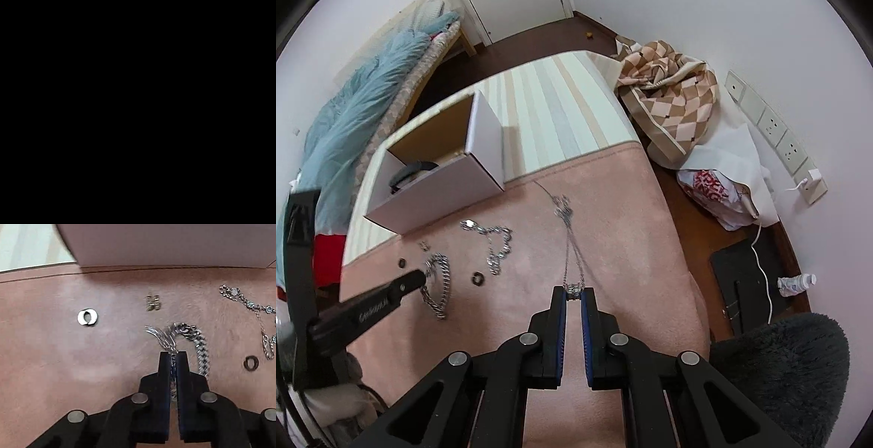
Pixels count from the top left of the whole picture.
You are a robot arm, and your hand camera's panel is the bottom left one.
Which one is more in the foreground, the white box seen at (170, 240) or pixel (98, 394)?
The white box seen at (170, 240) sits closer.
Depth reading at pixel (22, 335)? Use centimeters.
That's 15.5 cm.
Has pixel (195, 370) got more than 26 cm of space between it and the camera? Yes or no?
no
